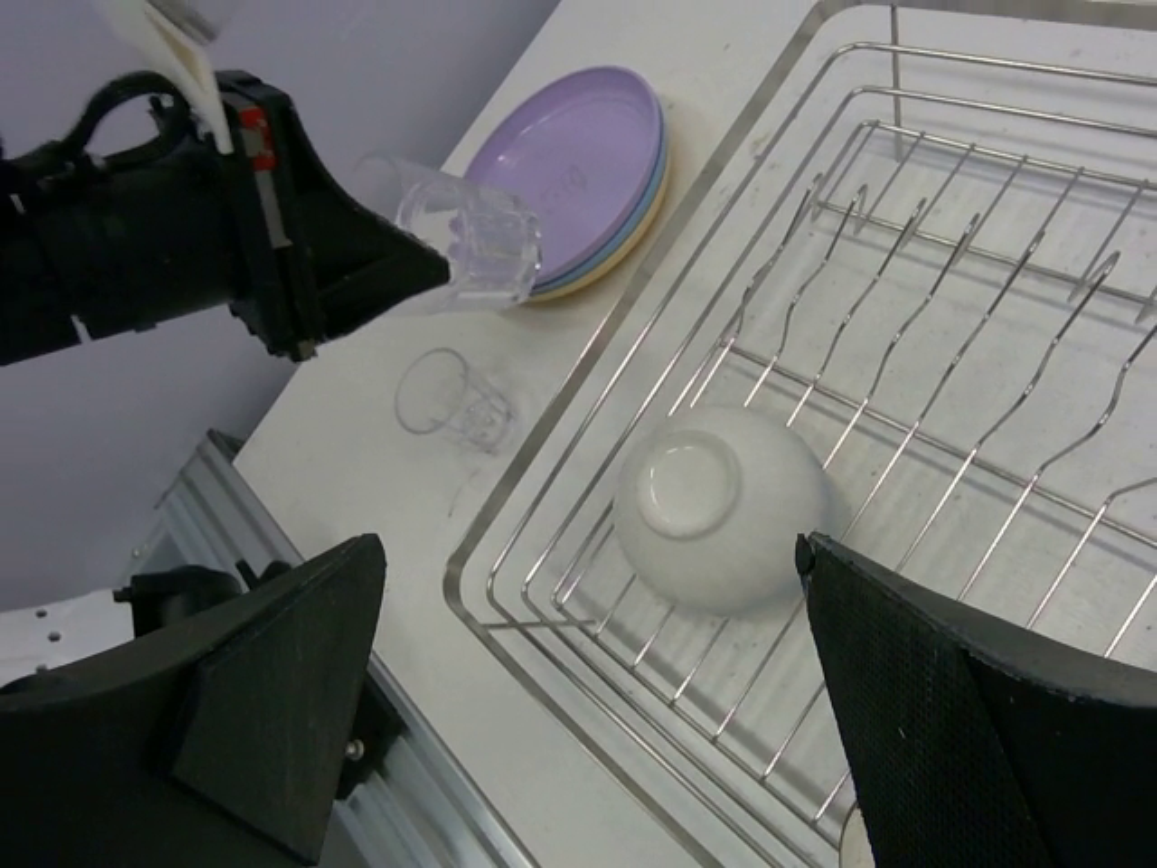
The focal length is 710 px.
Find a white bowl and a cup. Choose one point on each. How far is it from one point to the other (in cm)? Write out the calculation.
White bowl: at (716, 496), depth ≈ 34.0 cm
Cup: at (443, 393), depth ≈ 57.6 cm
Offset across the image ≈ 19.1 cm
Depth offset = 57.6 - 34.0 = 23.6 cm
Straight-line distance = √(offset across the image² + depth offset²) = √(19.1² + 23.6²) = 30.4 cm
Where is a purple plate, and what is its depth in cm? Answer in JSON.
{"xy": [575, 149], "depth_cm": 56.6}
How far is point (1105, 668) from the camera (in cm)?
7.6
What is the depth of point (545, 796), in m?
0.425
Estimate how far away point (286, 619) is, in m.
0.102
